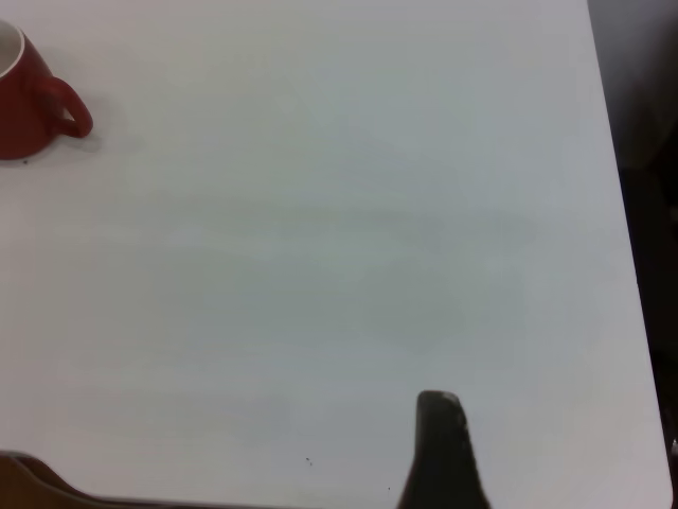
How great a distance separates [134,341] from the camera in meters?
0.495

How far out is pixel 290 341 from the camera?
498 mm

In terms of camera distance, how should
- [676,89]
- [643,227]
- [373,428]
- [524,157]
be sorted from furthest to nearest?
[676,89] > [643,227] > [524,157] > [373,428]

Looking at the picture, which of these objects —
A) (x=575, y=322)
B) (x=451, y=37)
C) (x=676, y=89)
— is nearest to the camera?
(x=575, y=322)

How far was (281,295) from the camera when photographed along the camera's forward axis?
0.517 meters

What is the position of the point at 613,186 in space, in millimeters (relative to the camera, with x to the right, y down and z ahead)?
(248, -65, 575)

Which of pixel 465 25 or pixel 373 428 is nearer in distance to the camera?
pixel 373 428

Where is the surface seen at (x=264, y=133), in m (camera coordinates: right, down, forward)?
(-0.064, -0.117, 0.595)

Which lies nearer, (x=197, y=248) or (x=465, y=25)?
(x=197, y=248)

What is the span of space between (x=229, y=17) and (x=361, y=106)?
17.6 cm

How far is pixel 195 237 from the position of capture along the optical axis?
0.540 metres

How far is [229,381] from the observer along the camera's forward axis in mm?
482

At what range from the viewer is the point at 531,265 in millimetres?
535

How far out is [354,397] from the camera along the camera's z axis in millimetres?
479

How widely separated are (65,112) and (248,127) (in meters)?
0.156

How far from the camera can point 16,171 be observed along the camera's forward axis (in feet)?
1.863

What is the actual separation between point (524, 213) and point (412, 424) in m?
0.212

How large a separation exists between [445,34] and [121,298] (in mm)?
411

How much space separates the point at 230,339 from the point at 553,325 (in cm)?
25.3

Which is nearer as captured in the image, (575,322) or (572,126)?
(575,322)

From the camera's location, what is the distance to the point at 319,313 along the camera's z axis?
1.673 ft

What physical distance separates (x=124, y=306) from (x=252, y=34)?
1.026 ft

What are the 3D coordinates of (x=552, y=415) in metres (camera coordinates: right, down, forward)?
(0.161, 0.114, 0.476)
